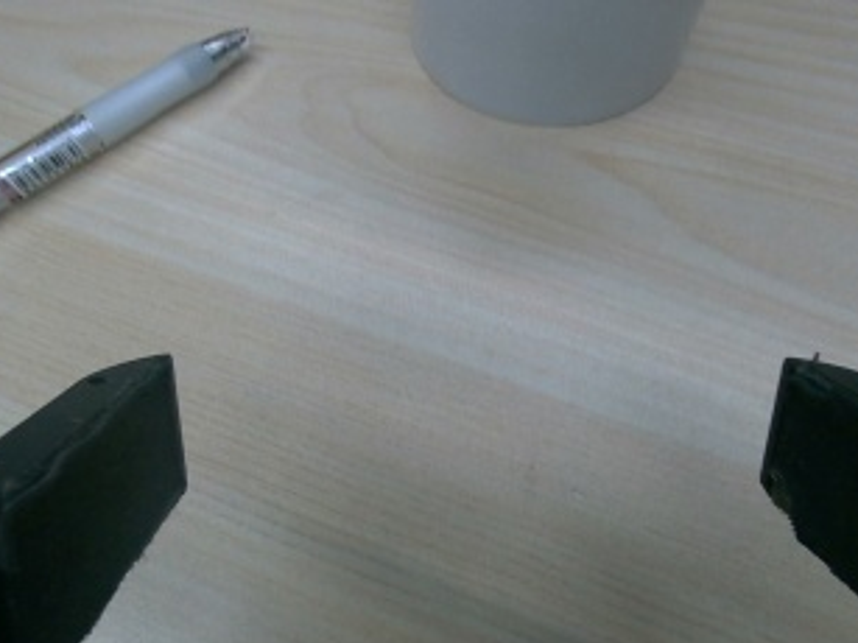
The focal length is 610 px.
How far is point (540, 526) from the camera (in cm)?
12.6
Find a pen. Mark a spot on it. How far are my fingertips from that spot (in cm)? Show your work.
Where the fingertips would meet: pixel (465, 381), depth ≈ 11.2 cm
Pen: pixel (37, 149), depth ≈ 16.3 cm
Ahead = object depth − fingertip depth = 16.3 − 11.2 = 5.1 cm
Right of the fingertips ≈ -11.2 cm
Down from the fingertips ≈ -5.9 cm
Straight-line distance = √(ahead² + right² + down²) = √(5.1² + (-11.2)² + (-5.9)²) = 13.6 cm
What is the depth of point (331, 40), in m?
0.189
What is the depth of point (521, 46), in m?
0.147
